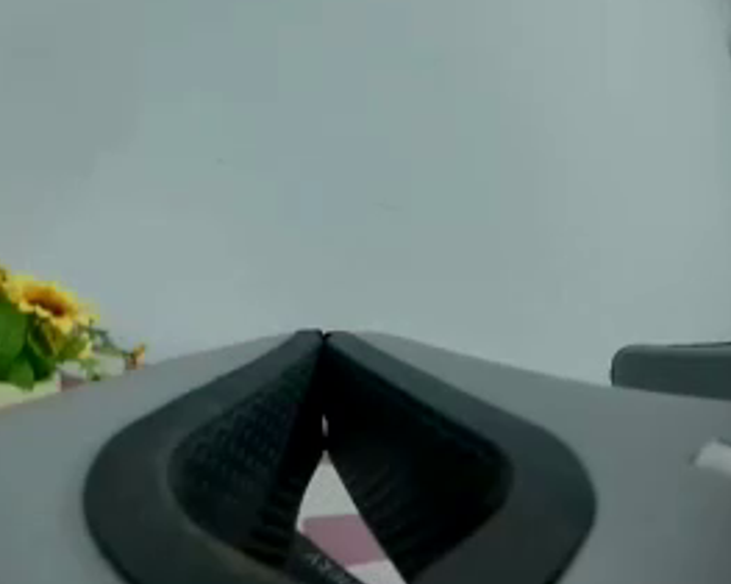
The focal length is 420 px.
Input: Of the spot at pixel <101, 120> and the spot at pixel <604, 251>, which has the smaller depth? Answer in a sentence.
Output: The spot at pixel <101, 120> is closer.
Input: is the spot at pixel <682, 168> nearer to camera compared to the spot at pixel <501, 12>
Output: no
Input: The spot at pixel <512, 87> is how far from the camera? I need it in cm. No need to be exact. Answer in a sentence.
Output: I'd estimate 79 cm.
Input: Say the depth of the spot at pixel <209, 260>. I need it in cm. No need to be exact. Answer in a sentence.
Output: That's 62 cm.
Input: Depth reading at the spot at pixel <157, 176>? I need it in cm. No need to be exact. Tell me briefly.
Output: Roughly 55 cm.
